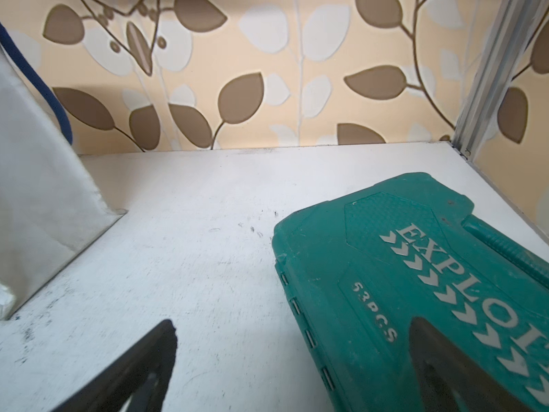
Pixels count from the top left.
In the left-right direction, how far is the green case at [439, 319] from the fingers? Report lengths in inches.
Right by 3.7 inches.
Robot, how far forward along the gripper's axis is the green case at [439, 319] from your fingertips? Report lengths in inches.
1.5 inches.
